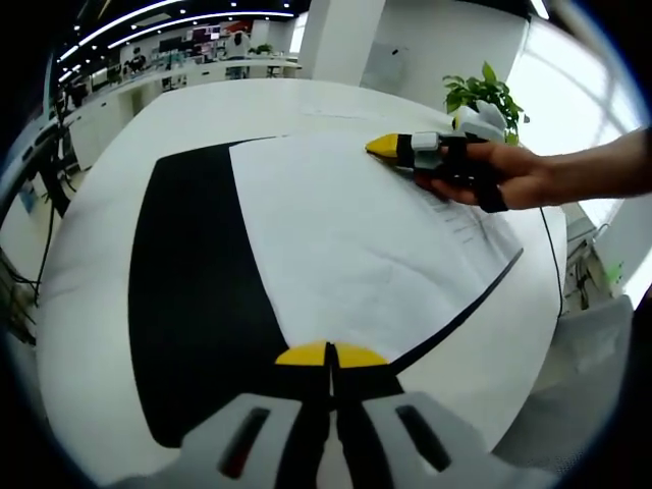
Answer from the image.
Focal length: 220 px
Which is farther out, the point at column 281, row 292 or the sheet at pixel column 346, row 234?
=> The sheet at pixel column 346, row 234 is further.
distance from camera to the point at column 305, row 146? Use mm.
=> The depth is 274 mm.
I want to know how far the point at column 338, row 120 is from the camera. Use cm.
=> Roughly 39.4 cm from the viewpoint.
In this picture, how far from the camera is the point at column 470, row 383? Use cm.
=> Maybe 11.5 cm.
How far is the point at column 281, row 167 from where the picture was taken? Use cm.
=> I'd say 23.1 cm.
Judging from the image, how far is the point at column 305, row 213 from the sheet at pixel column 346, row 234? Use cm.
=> Close to 4.2 cm.
